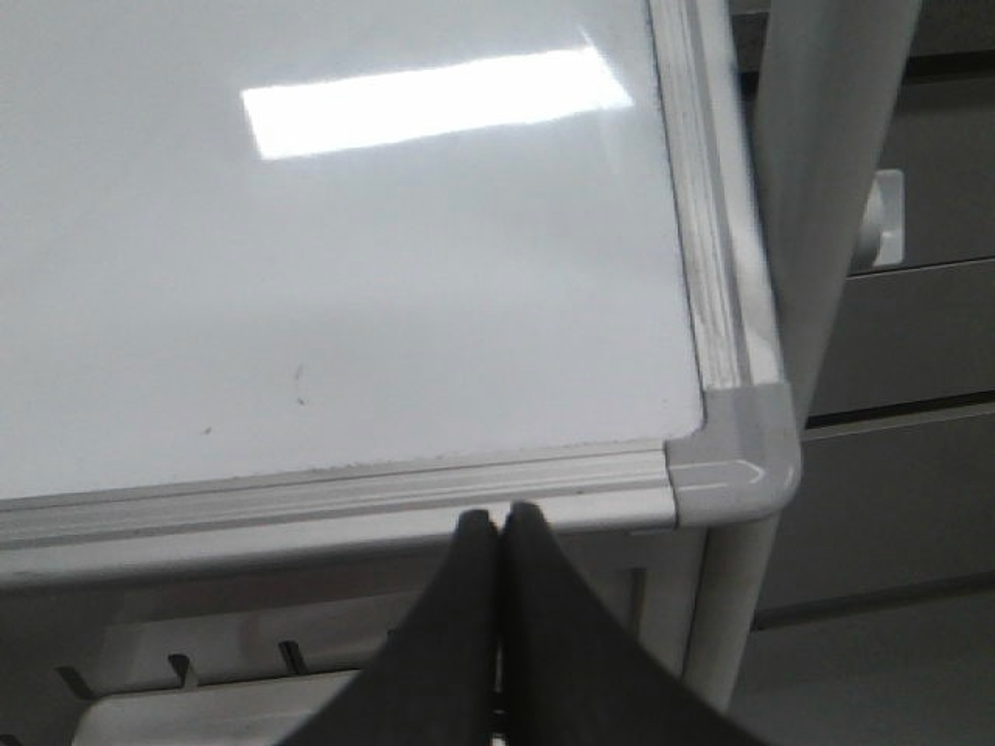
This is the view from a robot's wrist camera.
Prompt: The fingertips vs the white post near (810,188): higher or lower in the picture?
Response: Lower.

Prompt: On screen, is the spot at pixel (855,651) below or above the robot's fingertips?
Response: Below.

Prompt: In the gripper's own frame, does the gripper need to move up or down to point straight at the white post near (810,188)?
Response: Up.

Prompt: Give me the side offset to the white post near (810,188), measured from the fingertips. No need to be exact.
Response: 7 centimeters right.

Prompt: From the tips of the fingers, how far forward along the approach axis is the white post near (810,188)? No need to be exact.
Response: ~8 centimeters.

